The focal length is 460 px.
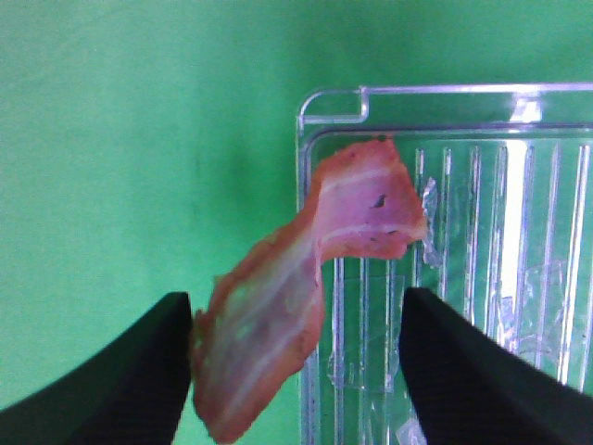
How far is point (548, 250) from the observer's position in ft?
0.639

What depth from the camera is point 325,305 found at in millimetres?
198

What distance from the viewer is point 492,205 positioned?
7.53 inches

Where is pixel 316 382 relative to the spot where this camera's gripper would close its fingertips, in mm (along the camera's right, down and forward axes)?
(10, 49, 84)

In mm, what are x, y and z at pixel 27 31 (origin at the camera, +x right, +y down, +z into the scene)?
(-102, -66, 177)

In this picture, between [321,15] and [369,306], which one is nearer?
[321,15]

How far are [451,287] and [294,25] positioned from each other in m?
0.127

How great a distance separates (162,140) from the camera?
0.607ft

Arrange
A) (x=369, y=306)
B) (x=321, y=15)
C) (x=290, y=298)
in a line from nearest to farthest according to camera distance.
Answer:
(x=290, y=298) → (x=321, y=15) → (x=369, y=306)

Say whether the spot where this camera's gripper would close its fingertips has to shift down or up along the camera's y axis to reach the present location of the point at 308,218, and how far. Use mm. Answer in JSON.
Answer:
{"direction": "up", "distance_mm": 27}

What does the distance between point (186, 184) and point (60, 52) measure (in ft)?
0.226

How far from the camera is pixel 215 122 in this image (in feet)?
0.604

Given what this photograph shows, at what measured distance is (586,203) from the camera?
19.1 cm

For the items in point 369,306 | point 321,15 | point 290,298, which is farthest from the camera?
point 369,306

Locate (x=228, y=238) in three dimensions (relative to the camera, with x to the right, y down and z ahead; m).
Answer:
(-0.028, 0.015, 0.193)

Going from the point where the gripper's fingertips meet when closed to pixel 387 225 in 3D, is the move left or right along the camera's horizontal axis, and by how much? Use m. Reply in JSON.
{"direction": "right", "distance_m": 0.038}

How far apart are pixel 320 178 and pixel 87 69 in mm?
101

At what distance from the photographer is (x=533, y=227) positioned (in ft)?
0.633

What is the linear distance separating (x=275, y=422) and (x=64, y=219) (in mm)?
128

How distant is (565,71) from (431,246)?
87mm

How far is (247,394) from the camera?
110 mm

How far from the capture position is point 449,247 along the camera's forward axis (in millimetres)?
194

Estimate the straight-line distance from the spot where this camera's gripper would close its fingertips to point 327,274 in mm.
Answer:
76

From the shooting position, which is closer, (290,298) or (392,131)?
(290,298)

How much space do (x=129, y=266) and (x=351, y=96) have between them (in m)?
0.116

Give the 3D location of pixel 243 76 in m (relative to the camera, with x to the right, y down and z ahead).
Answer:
(-0.020, -0.050, 0.181)

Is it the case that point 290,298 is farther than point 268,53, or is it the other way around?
point 268,53
